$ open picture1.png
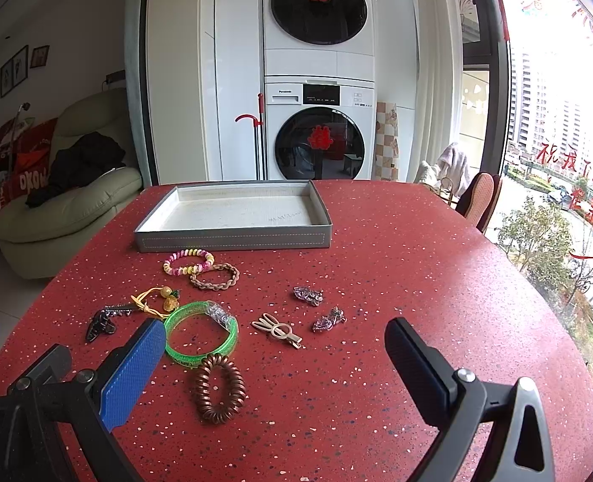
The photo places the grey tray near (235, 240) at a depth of 34.9 centimetres.
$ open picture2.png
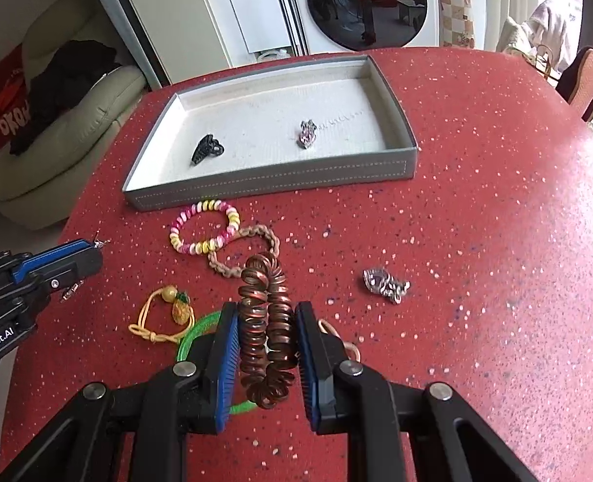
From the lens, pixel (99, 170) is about 38.3 centimetres away.
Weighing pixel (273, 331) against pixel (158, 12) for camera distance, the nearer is pixel (273, 331).
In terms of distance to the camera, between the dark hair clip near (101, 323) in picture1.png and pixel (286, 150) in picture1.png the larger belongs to pixel (286, 150) in picture1.png.
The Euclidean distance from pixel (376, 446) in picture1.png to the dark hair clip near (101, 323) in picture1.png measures 27.7 centimetres.
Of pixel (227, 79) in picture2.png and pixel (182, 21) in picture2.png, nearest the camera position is pixel (227, 79) in picture2.png.
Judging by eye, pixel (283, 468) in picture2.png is 15.0 centimetres from the camera.
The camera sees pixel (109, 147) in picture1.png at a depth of 107.9 centimetres.
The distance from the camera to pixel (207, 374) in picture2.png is 7.0 centimetres.
